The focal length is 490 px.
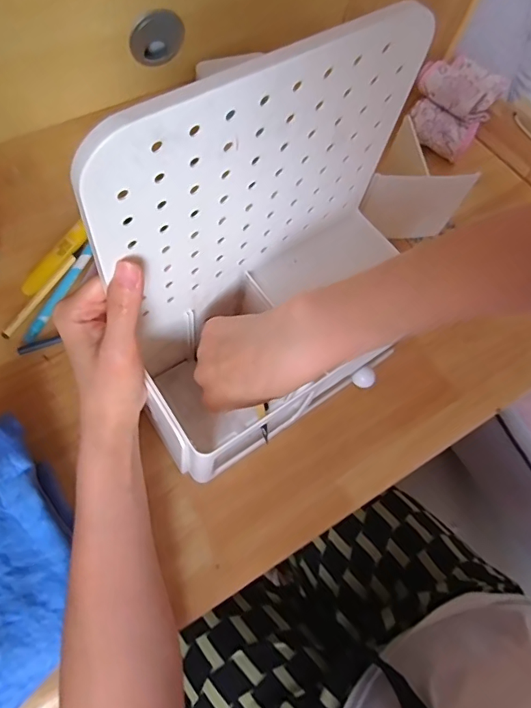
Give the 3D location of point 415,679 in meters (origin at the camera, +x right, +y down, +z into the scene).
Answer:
(0.125, 0.277, 0.488)

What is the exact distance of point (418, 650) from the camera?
0.52 meters

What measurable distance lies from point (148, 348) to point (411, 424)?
0.24 m

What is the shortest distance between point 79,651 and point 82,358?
0.18 meters

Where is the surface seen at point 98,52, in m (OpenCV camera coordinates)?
(-0.184, -0.335, 0.486)

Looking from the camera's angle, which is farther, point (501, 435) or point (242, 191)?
point (501, 435)

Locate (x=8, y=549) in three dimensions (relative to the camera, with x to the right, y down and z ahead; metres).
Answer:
(-0.180, 0.134, 0.344)

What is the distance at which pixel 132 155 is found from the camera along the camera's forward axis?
0.20 metres

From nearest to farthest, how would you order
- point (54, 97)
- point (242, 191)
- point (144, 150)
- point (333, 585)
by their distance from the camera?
point (144, 150)
point (242, 191)
point (54, 97)
point (333, 585)

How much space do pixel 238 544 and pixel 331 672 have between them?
28.6cm

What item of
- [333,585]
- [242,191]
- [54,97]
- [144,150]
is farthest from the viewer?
[333,585]

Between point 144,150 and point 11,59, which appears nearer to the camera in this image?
point 144,150

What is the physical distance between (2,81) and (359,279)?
1.450ft

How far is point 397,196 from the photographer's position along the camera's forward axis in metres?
0.47

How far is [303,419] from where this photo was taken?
0.44 metres

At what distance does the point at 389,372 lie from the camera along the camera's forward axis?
46.8 centimetres

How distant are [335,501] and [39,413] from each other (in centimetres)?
25.5

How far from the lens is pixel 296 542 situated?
405 mm

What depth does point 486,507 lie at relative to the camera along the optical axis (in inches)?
45.67

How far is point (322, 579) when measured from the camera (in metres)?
0.64

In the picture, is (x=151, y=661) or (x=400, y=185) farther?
(x=400, y=185)

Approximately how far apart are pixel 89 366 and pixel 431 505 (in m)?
1.08

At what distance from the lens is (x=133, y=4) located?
46.9 cm
